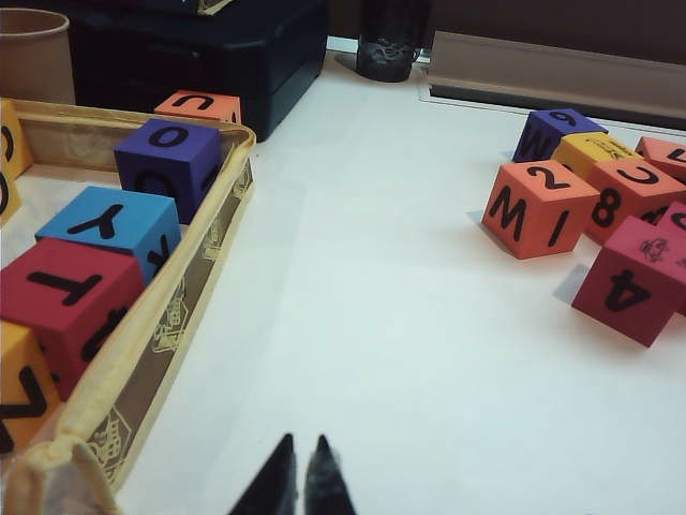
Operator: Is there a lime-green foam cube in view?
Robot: no
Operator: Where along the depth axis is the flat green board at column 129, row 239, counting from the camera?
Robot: I can't answer that: there isn't a flat green board in the photo.
